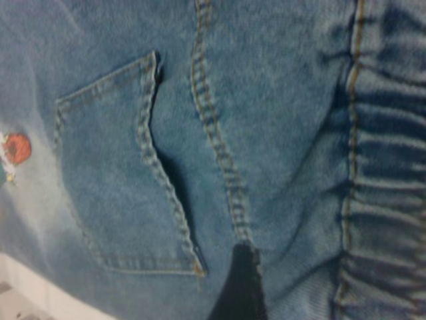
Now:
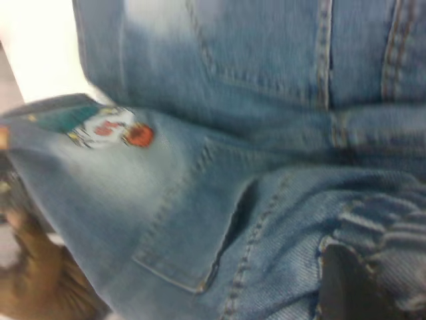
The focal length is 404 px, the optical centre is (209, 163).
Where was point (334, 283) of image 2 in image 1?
on the gripper
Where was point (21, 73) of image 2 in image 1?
out of view
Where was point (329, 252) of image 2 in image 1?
on the gripper
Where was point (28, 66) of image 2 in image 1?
out of view
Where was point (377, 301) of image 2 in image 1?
on the gripper
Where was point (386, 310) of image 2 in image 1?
on the gripper
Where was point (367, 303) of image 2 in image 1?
on the gripper
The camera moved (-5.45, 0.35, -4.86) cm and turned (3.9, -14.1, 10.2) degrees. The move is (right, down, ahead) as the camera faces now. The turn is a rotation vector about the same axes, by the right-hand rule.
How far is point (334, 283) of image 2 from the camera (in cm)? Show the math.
Match in image 1: it moves with the camera, so can't triangulate
Depth ≈ 10.5 cm
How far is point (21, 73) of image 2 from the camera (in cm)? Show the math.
Match in image 1: out of view, so can't triangulate
Depth ≈ 77.1 cm
